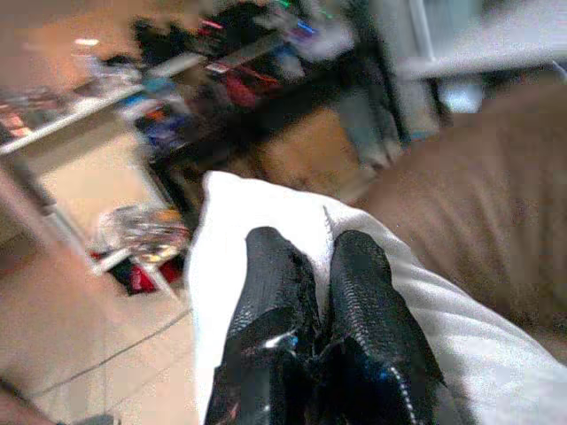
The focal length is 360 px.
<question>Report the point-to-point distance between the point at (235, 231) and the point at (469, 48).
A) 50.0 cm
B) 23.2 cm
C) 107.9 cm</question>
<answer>C)</answer>
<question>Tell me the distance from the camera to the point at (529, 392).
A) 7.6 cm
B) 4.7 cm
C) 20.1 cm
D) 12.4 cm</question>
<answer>A)</answer>
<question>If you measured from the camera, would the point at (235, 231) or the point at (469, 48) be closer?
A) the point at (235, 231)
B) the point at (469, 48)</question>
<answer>A)</answer>
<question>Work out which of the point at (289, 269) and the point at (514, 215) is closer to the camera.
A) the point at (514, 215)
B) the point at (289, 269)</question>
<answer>B)</answer>
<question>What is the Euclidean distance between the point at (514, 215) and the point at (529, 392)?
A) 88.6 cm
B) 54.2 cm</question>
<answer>B)</answer>
